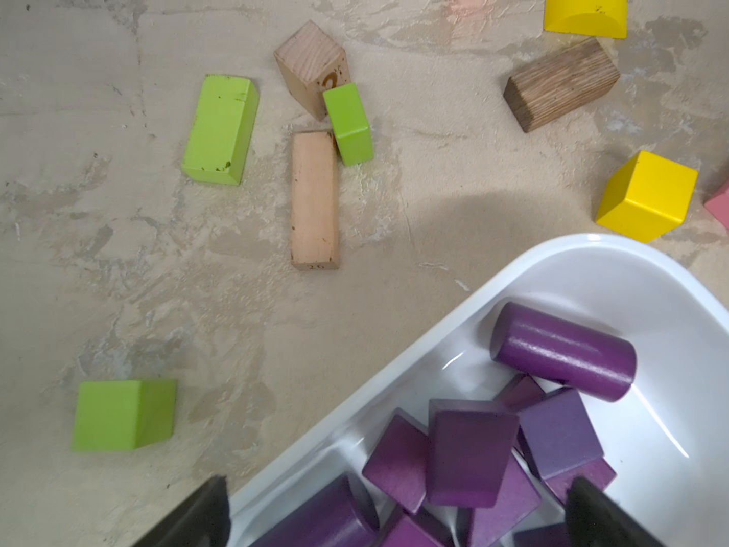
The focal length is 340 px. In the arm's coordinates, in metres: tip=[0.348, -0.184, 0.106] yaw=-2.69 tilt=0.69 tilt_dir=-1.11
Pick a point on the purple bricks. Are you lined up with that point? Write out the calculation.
Purple bricks: at (470, 451)
Spot straight below the gripper: (401, 449)
Error right in the image ≈ 0.027 m
Error up in the image ≈ 0.003 m
Image right, in the arm's axes = (cos(yaw), sin(yaw)) = (cos(-2.69), sin(-2.69)) = (-0.900, -0.436)
Image up, in the arm's axes = (-sin(yaw), cos(yaw)) = (0.436, -0.900)
Move = error right × image right + error up × image up = 0.027 × (-0.900, -0.436) + 0.003 × (0.436, -0.900) = (-0.023, -0.014) m
New position = tip + move = (0.348, -0.184) + (-0.023, -0.014) = (0.325, -0.198) m
Length of the move = √((-0.023)² + (-0.014)²) = 0.027 m
Lined up (within 0.02 m)? 0.027 ≥ 0.02, so no
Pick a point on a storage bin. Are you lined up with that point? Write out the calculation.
Storage bin: at (720, 426)
Spot straight below the gripper: (401, 449)
Error right in the image ≈ 0.139 m
Error up in the image ≈ 0.009 m
Image right, in the arm's axes = (cos(yaw), sin(yaw)) = (cos(-2.69), sin(-2.69)) = (-0.900, -0.436)
Image up, in the arm's axes = (-sin(yaw), cos(yaw)) = (0.436, -0.900)
Move = error right × image right + error up × image up = 0.139 × (-0.900, -0.436) + 0.009 × (0.436, -0.900) = (-0.121, -0.069) m
New position = tip + move = (0.348, -0.184) + (-0.121, -0.069) = (0.227, -0.253) m
Length of the move = √((-0.121)² + (-0.069)²) = 0.139 m
Lined up (within 0.02 m)? 0.139 ≥ 0.02, so no
